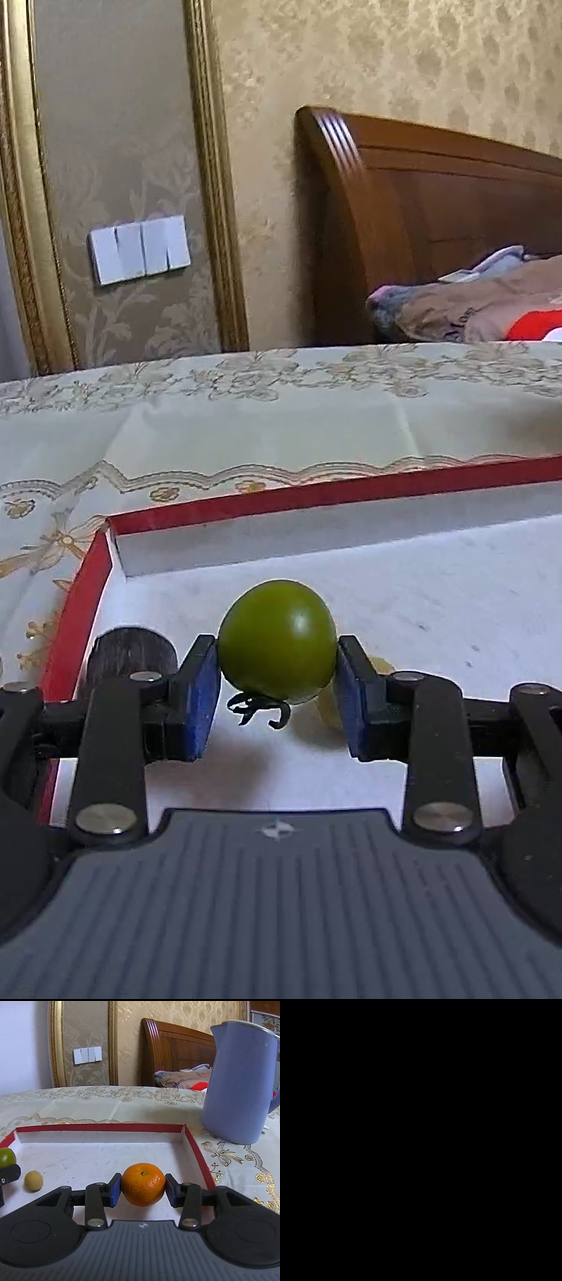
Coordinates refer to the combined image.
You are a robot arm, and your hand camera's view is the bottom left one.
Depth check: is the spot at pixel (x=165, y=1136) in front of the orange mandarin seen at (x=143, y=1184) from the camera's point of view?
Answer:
No
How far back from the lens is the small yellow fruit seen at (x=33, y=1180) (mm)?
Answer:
Roughly 166 mm
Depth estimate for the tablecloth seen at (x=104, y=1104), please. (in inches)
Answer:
Roughly 15.8 in
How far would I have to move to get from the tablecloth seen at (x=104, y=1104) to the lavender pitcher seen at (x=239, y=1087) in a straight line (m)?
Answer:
Roughly 0.317 m
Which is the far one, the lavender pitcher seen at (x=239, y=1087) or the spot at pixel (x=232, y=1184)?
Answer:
The lavender pitcher seen at (x=239, y=1087)
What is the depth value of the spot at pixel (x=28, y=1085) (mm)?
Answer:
Roughly 736 mm
